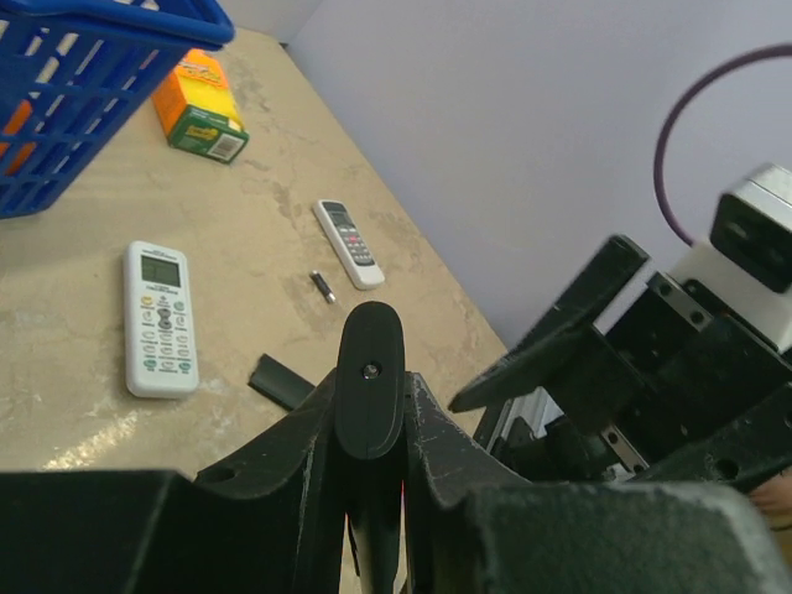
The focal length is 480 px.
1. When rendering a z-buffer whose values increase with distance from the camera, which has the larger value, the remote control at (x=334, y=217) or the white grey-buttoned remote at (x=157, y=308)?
the remote control
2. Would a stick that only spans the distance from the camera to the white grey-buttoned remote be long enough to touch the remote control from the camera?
no
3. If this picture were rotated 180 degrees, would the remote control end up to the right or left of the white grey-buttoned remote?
left
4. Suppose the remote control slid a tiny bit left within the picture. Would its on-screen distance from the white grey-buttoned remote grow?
no
